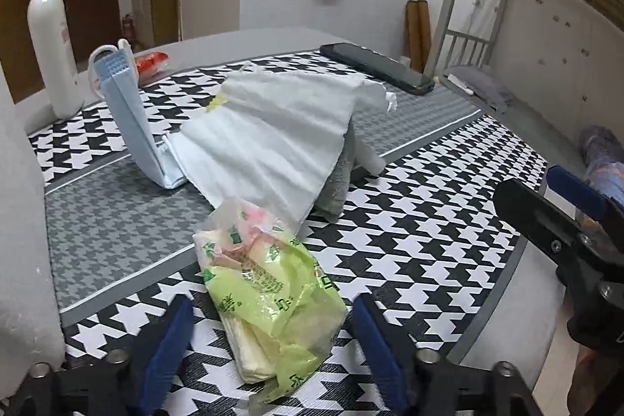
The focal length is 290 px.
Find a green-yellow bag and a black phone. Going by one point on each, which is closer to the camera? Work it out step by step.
Green-yellow bag: pixel (281, 309), depth ≈ 9.8 cm
Black phone: pixel (359, 57), depth ≈ 34.4 cm
Depths: 9.8 < 34.4
Closer to the camera: green-yellow bag
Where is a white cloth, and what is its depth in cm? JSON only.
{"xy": [268, 147], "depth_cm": 15.9}
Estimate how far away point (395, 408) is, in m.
0.064
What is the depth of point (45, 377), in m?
0.056
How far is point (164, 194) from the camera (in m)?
0.173
